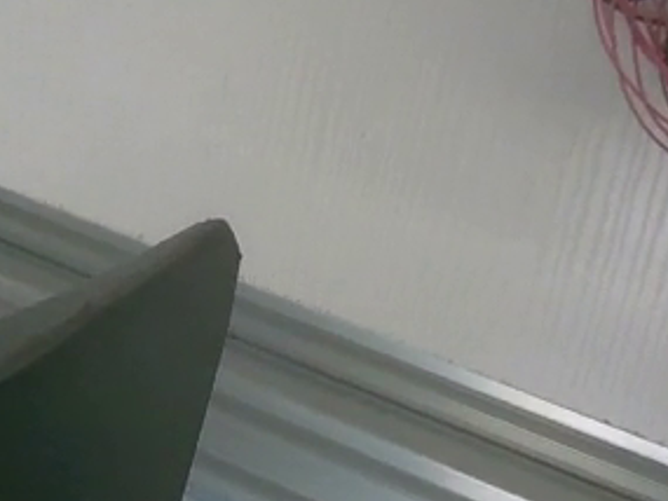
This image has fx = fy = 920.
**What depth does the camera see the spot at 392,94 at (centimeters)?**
30.7

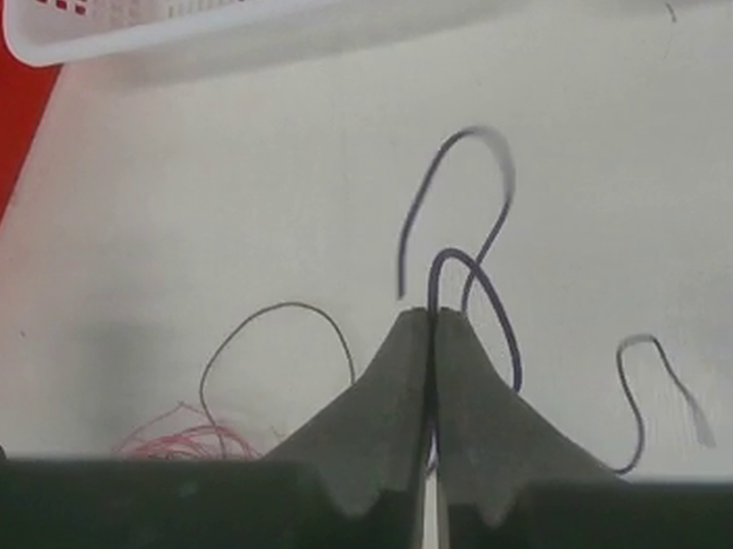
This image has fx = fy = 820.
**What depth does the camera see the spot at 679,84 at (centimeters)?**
44.9

